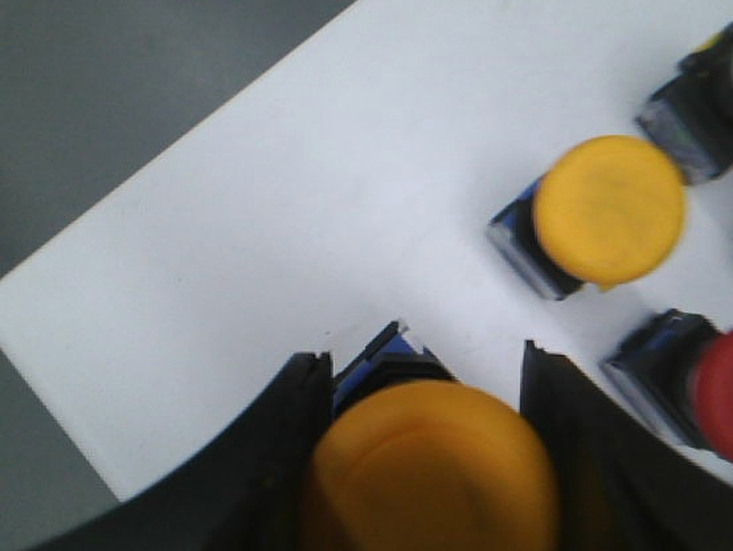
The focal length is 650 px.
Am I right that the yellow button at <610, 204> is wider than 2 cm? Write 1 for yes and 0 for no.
1
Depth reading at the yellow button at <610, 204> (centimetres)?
~16.0 cm.
